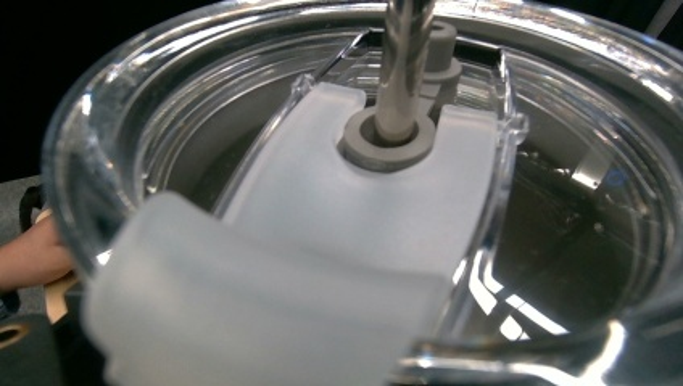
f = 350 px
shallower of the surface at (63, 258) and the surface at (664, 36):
the surface at (63, 258)
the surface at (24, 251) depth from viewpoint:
0.364 m
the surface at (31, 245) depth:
0.365 m
